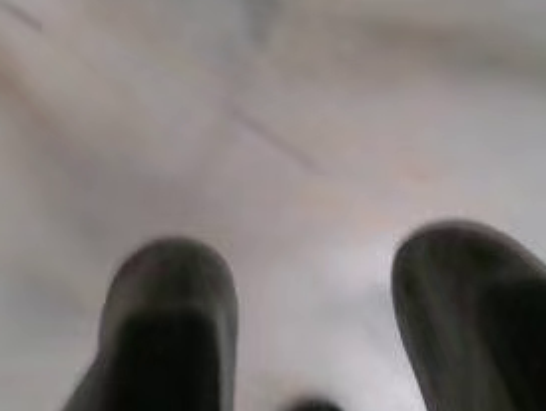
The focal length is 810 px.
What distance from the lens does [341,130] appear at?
652 millimetres

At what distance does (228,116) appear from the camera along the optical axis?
664 mm

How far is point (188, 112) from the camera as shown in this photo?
2.194 ft

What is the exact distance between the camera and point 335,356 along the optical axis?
62.2 centimetres

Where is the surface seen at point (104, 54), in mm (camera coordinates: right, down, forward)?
(-143, -126, 687)

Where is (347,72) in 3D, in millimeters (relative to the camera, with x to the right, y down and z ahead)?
(59, -105, 659)

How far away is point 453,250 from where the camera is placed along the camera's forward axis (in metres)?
0.092

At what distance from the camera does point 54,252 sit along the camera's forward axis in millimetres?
665

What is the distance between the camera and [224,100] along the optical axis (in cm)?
66.7

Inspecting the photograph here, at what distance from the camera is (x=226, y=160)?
65.8 centimetres

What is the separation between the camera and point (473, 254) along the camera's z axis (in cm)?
8.9
